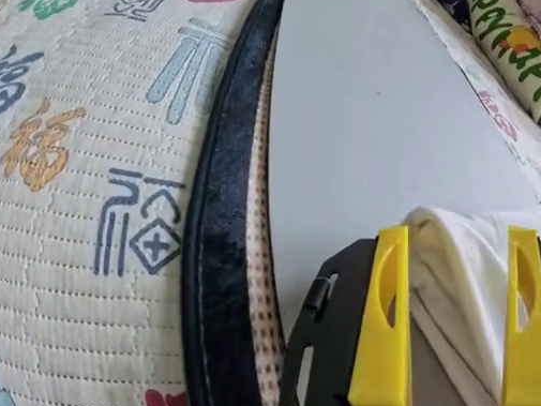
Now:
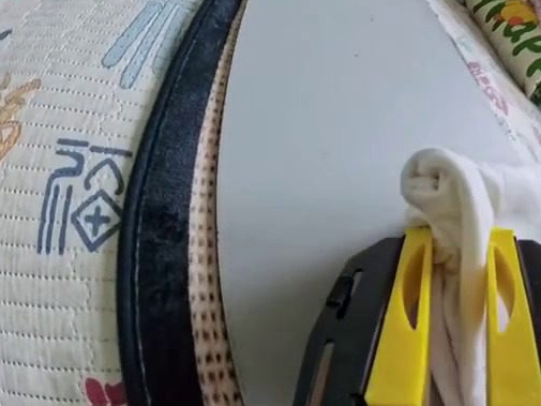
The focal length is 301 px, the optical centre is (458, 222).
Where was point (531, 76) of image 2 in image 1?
[538, 101]
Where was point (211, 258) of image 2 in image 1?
[268, 281]
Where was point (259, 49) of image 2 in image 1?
[294, 90]
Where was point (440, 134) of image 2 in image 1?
[458, 166]
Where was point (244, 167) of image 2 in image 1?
[292, 201]
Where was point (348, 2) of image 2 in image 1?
[366, 40]
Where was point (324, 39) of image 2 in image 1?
[349, 78]
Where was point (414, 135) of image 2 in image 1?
[435, 168]
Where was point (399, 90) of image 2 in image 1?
[418, 125]
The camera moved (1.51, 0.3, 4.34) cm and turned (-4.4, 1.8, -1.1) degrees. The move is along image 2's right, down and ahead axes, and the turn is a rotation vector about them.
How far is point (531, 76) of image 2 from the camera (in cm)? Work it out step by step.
In image 1: (538, 101)
Lens distortion: too large to triangulate
Depth by eye ~ 169.2 cm
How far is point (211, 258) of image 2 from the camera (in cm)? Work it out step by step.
In image 1: (268, 281)
Lens distortion: too large to triangulate
Depth by eye ~ 18.6 cm
